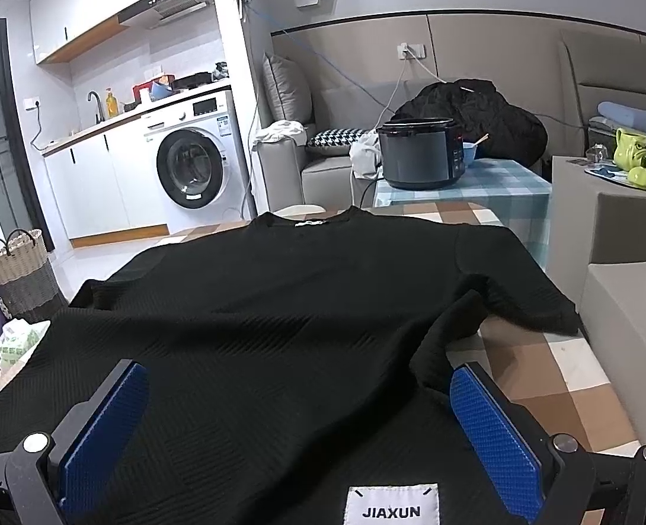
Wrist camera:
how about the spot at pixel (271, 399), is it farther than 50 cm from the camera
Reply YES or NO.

NO

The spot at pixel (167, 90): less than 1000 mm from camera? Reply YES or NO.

NO

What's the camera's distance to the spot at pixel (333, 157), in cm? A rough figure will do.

About 218 cm.

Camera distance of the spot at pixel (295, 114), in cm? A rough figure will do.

Close to 240 cm.

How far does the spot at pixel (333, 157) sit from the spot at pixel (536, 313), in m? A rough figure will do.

It's about 2.00 m.

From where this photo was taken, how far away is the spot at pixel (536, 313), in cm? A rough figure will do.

Roughly 31 cm.

